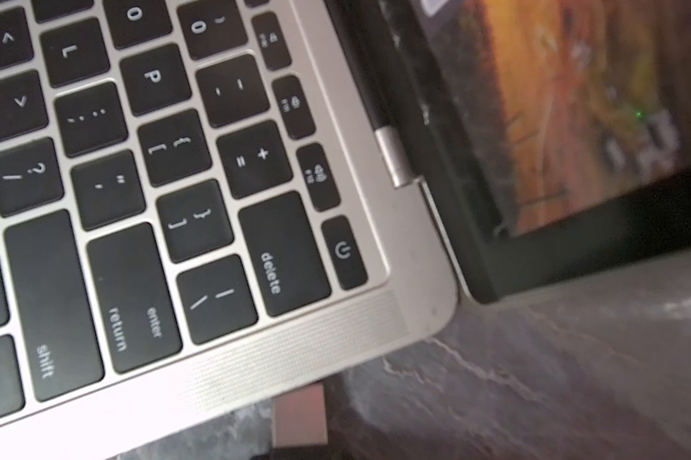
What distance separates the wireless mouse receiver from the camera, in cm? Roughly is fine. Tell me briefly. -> Looks like 10 centimeters.
